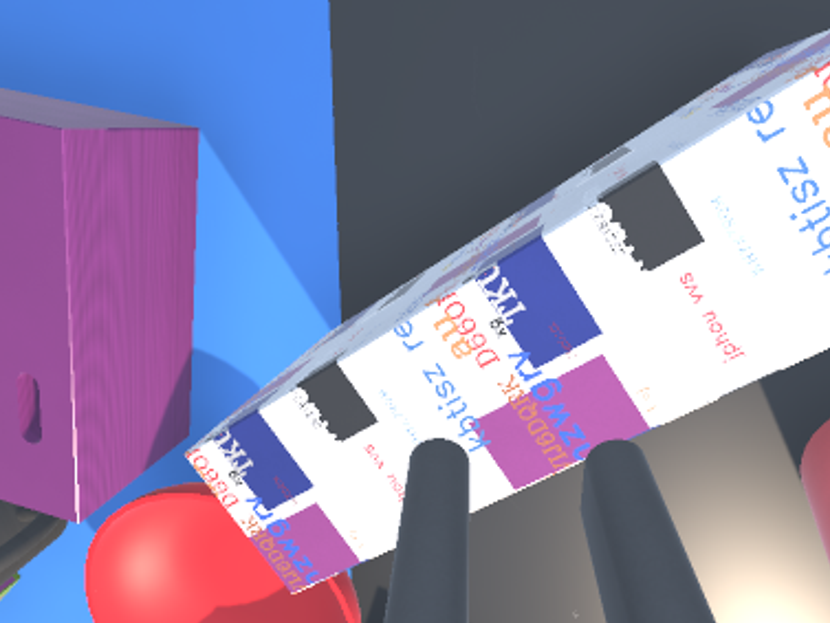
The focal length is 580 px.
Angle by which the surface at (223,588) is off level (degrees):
1
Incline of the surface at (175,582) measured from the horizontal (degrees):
32
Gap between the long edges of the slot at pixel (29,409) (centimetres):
1.0
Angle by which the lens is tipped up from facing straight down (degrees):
24
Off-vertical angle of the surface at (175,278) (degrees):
0
